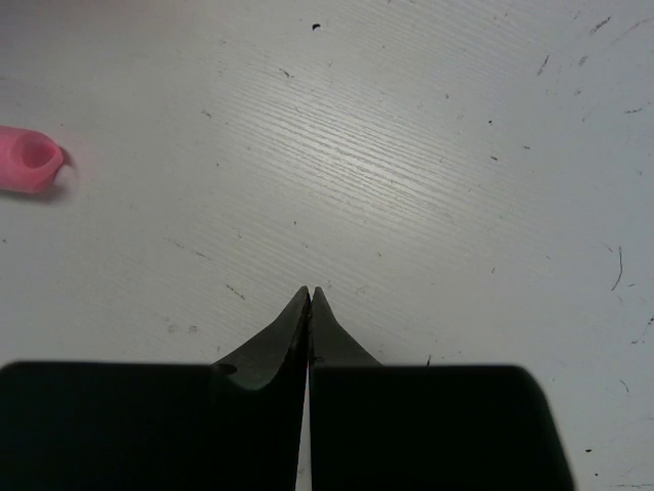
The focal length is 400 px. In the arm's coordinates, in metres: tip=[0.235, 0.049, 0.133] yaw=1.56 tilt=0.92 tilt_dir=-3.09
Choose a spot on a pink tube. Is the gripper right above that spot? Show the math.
Pink tube: pixel (31, 158)
Going straight down, the gripper lands at: (332, 281)
Error right in the image ≈ -0.197 m
Error up in the image ≈ 0.080 m
Image right, in the arm's axes = (cos(yaw), sin(yaw)) = (cos(1.56), sin(1.56)) = (0.011, 1.000)
Image up, in the arm's axes = (-sin(yaw), cos(yaw)) = (-1.000, 0.011)
Move = error right * image right + error up * image up = -0.197 * (0.011, 1.000) + 0.080 * (-1.000, 0.011) = (-0.082, -0.196) m
Target = tip + move = (0.235, 0.049) + (-0.082, -0.196) = (0.153, -0.147) m
Distance to move = sqrt((-0.082)^2 + (-0.196)^2) = 0.212 m
Lined up (within 0.02 m)? 0.212 >= 0.02, so no
